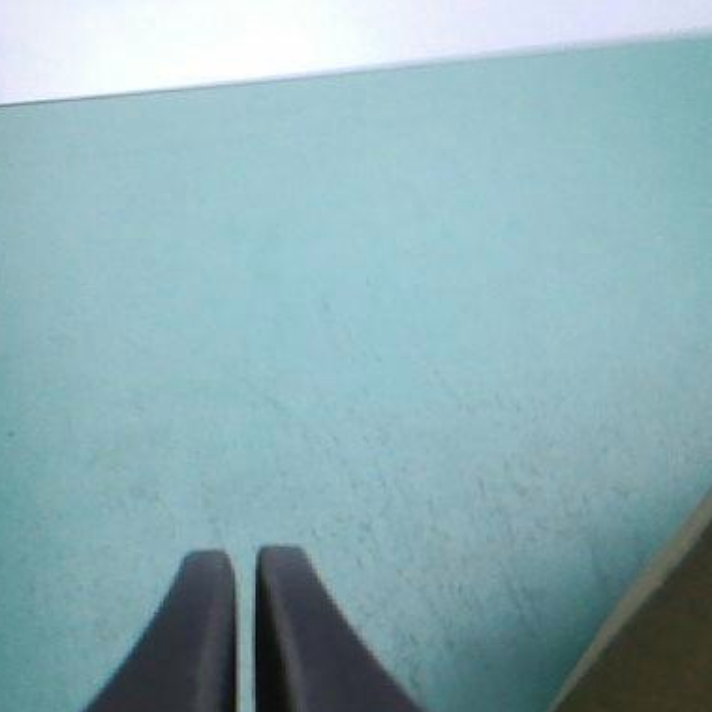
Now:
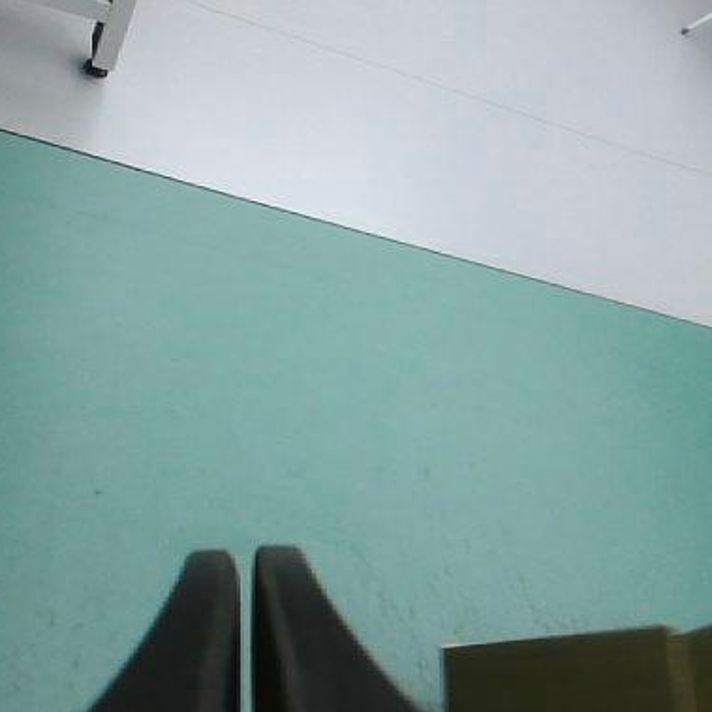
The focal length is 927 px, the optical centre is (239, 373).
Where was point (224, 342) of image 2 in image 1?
[98, 242]
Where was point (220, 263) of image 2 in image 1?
[74, 165]
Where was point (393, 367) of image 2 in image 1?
[272, 202]
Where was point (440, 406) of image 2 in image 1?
[328, 223]
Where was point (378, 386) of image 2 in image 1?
[261, 226]
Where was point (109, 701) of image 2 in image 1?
on the gripper
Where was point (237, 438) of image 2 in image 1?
[134, 328]
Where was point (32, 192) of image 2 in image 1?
out of view
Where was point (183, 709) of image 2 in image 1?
on the gripper
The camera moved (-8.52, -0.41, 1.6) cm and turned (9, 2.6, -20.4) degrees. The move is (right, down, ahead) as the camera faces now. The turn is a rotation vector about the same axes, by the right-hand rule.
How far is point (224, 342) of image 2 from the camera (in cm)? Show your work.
In image 1: (98, 242)
Lens distortion: small
Corrected for the turn = (98, 242) rotated by (-9, -2.6, 20.4) degrees = (86, 337)
Disparity in x = 86 - 224 = -138 px
Pixels from centre = 86 - 239 = -153 px
Depth = (focal length * move right - pixels from centre * move ahead) / disparity = (927 * (-8.52) - (-153) * 1.6) / (-138) = (-7898.04 - (-244.8)) / (-138) = -7653.24 / (-138) = 55.5 cm
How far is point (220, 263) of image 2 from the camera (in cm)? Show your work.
In image 1: (74, 165)
Lens distortion: small
Corrected for the turn = (74, 165) rotated by (-9, -2.6, 20.4) degrees = (92, 260)
Disparity in x = 92 - 220 = -128 px
Pixels from centre = 92 - 239 = -147 px
Depth = (focal length * move right - pixels from centre * move ahead) / disparity = (927 * (-8.52) - (-147) * 1.6) / (-128) = (-7898.04 - (-235.2)) / (-128) = -7662.84 / (-128) = 59.9 cm
